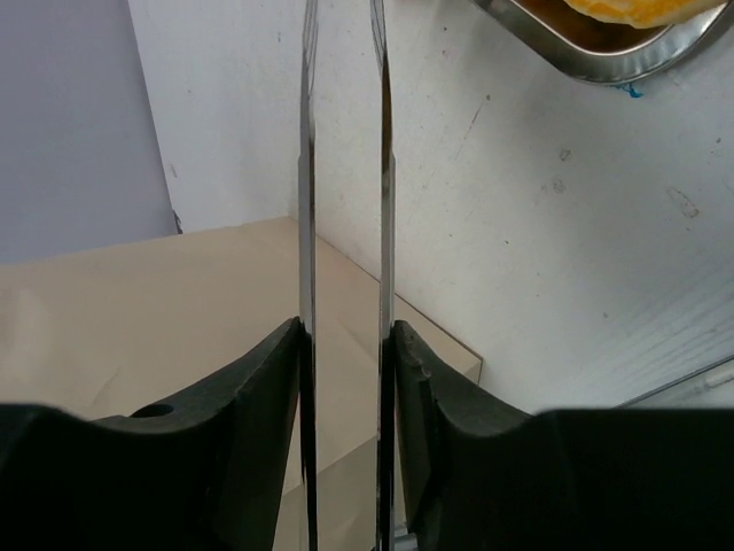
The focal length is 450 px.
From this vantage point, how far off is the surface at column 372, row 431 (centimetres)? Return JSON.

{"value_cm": 27.4}

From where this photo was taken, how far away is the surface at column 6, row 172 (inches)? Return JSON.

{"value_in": 26.0}

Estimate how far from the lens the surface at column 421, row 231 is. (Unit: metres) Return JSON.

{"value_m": 0.307}

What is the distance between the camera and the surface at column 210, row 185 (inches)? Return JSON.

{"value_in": 25.2}

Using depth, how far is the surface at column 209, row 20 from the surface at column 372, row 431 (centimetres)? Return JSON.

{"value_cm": 40.0}

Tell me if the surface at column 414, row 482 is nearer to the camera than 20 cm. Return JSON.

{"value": true}

